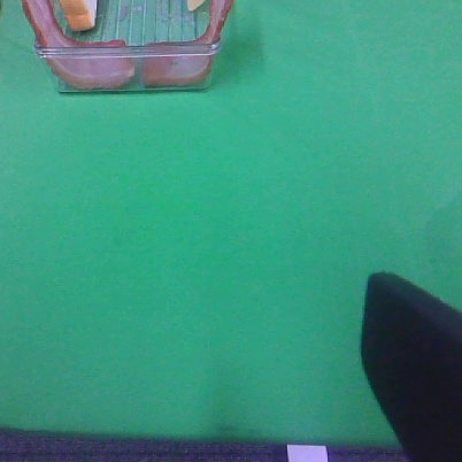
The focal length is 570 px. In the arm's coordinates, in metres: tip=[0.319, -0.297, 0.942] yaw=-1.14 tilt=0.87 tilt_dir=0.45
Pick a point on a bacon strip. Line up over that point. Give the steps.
Bacon strip: pixel (86, 72)
Going straight down, the gripper lands at: (145, 424)
Error right in the image ≈ -0.042 m
Error up in the image ≈ 0.235 m
Image right, in the arm's axes = (cos(yaw), sin(yaw)) = (cos(-1.14), sin(-1.14)) = (0.418, -0.909)
Image up, in the arm's axes = (-sin(yaw), cos(yaw)) = (0.909, 0.418)
Move = error right × image right + error up × image up = -0.042 × (0.418, -0.909) + 0.235 × (0.909, 0.418) = (0.196, 0.136) m
Goal = tip + move = (0.319, -0.297) + (0.196, 0.136) = (0.515, -0.161) m
Length of the move = √(0.196² + 0.136²) = 0.239 m
Lined up to begin with (within 0.02 m)? 0.239 ≥ 0.02, so no
